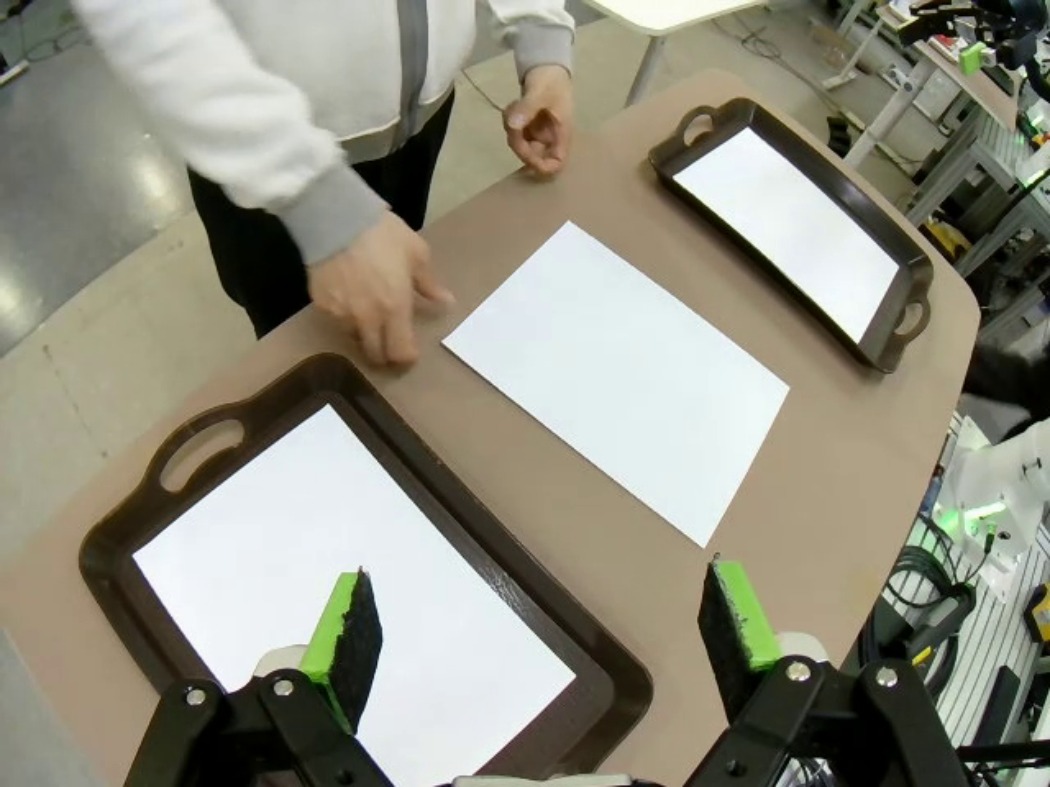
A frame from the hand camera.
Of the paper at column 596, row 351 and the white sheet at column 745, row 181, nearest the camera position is the paper.
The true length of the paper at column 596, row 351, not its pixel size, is 0.295 m.
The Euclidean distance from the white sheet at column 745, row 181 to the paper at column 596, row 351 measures 0.362 m.
